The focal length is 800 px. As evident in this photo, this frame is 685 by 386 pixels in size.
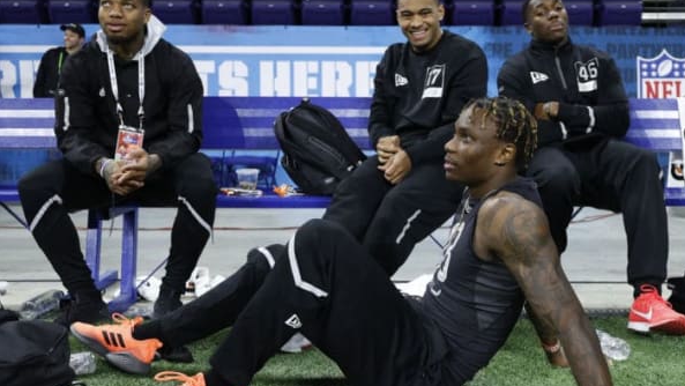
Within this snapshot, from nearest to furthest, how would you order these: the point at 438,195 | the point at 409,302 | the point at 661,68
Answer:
1. the point at 409,302
2. the point at 438,195
3. the point at 661,68

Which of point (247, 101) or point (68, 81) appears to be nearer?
point (68, 81)

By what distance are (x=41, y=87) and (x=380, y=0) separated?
4.04m

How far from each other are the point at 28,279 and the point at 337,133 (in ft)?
6.45

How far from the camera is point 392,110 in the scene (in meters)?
3.66

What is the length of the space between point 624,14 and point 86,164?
7772mm

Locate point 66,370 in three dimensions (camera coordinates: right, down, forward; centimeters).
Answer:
(-79, 51, 232)

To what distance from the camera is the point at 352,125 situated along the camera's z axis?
4203 millimetres

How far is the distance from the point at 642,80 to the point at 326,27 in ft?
10.9

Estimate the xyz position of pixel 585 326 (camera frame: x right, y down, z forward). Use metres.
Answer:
(0.54, 0.29, 1.77)

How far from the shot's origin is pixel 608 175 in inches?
134

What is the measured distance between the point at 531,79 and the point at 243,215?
13.4 feet

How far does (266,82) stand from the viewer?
8.05 m

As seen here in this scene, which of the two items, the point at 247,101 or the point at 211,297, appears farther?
the point at 247,101

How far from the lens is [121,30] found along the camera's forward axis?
339cm

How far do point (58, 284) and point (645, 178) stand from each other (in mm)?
2914

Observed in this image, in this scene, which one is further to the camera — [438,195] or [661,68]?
[661,68]

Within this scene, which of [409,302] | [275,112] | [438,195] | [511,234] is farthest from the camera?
[275,112]

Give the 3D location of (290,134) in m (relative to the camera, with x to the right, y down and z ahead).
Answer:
(-0.24, -0.27, 3.71)

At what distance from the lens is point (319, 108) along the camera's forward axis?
3770 millimetres

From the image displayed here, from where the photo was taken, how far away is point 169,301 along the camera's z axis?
10.5ft

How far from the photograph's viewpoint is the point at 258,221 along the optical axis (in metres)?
6.88

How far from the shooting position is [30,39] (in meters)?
8.16
